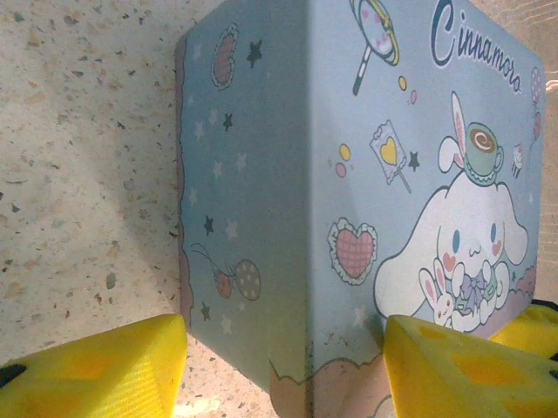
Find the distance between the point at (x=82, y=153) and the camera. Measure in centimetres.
11 cm, roughly.
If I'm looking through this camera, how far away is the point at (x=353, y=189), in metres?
I'd estimate 0.08 m.
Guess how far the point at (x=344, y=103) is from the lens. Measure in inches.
I'd estimate 3 in.
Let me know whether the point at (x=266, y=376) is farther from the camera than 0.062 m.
yes
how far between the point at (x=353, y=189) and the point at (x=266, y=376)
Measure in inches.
It comes to 2 in.
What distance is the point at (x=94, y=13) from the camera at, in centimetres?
11 cm.
